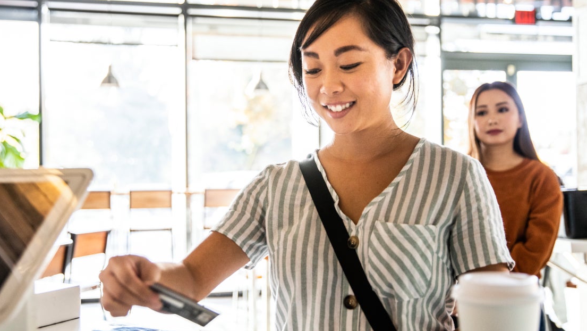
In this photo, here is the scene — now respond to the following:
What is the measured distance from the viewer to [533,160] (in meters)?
2.64

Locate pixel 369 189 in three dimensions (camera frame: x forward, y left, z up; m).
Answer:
(1.22, -0.16, -0.05)

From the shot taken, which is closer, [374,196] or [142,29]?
[374,196]

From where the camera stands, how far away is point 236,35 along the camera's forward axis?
6275 millimetres

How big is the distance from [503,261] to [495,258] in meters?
0.02

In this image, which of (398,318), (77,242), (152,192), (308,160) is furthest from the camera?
(152,192)

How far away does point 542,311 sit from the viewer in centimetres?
213

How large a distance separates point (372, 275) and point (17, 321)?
64 centimetres

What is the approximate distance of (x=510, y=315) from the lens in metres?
0.61

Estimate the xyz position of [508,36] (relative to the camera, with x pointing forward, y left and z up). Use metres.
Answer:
(6.53, -2.46, 1.47)

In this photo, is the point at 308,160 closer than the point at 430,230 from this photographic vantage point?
No

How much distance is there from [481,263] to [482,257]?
1 centimetres

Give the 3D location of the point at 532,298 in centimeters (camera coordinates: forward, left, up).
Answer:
(60, -25, -14)

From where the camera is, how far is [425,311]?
111 centimetres

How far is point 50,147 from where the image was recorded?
19.7 feet

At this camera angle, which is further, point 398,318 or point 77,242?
point 77,242

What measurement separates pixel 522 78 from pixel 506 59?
0.96 feet

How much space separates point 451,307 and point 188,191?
4.91 m

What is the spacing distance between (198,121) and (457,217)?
17.4ft

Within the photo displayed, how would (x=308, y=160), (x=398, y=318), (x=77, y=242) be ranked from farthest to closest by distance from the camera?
(x=77, y=242), (x=308, y=160), (x=398, y=318)

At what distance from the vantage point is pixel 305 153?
20.8 feet

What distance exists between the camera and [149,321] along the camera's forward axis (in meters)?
4.56

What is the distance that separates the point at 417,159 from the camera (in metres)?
1.21
